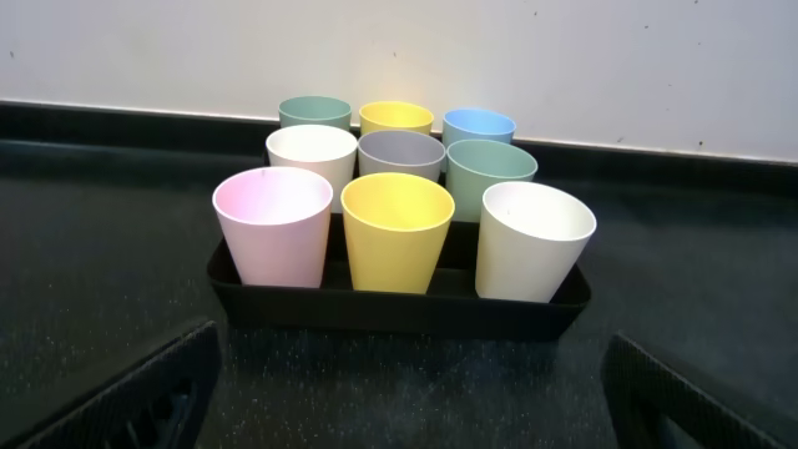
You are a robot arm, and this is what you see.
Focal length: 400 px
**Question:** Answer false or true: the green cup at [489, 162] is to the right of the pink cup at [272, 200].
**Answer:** True

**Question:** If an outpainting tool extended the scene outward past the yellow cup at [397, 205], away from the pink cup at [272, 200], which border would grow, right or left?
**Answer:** Right

